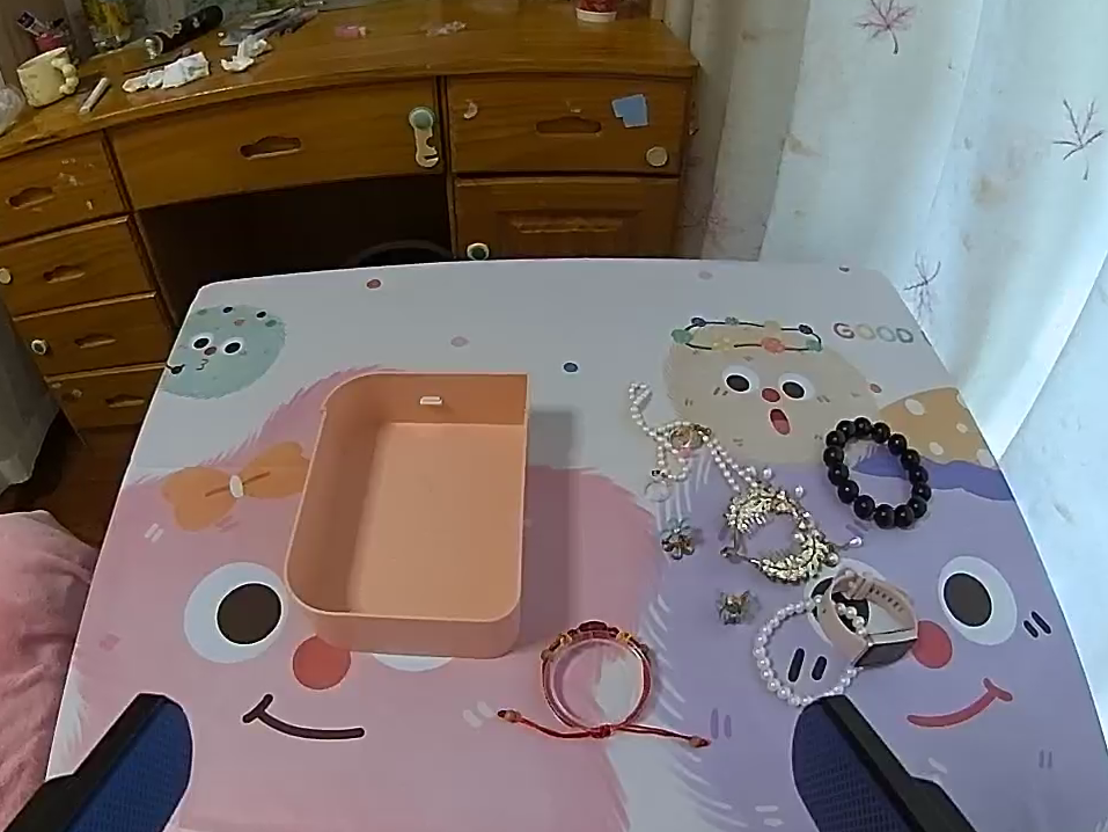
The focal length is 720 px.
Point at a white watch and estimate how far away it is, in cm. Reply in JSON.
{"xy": [870, 619], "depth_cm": 38.7}
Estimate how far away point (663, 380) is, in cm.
51.5
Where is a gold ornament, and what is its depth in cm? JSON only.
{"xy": [779, 532], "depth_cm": 42.8}
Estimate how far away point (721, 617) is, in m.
0.40
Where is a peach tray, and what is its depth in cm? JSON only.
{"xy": [412, 515], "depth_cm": 44.8}
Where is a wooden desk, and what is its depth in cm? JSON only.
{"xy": [314, 109], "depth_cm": 84.1}
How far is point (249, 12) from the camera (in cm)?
112.9
